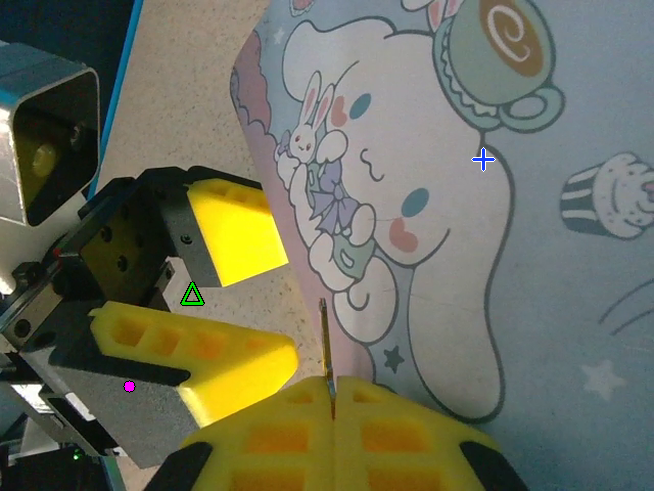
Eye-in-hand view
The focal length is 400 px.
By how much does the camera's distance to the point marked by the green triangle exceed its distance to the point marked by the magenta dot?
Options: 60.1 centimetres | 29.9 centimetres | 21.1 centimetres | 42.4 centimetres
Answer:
21.1 centimetres
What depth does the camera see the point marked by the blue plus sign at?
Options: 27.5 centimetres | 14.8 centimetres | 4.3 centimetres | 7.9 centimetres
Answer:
7.9 centimetres
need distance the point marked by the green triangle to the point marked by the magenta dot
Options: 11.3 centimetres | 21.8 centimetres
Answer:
21.8 centimetres
